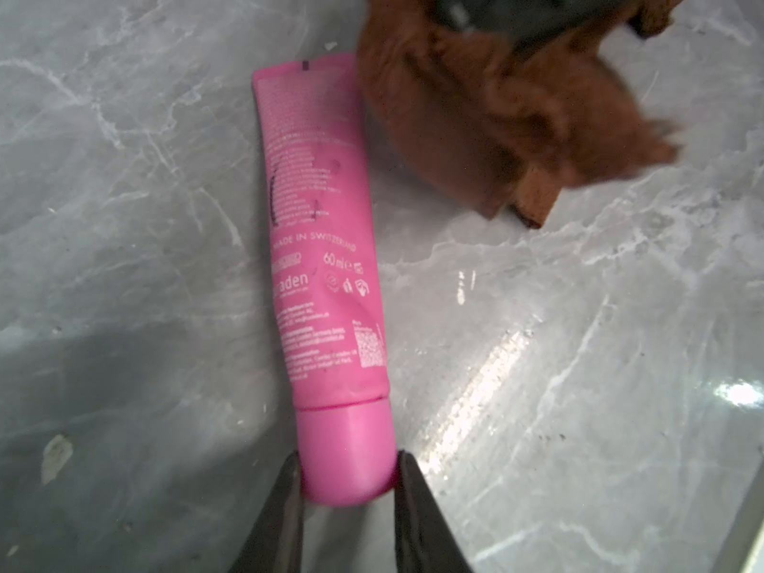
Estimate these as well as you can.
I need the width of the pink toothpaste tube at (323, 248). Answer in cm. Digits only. 3.6
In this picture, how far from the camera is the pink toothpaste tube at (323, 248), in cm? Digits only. 10.3
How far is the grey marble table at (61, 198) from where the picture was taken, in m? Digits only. 0.119
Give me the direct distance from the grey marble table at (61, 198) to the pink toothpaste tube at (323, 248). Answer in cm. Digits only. 10.2
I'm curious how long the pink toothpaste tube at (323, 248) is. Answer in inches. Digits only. 5.9
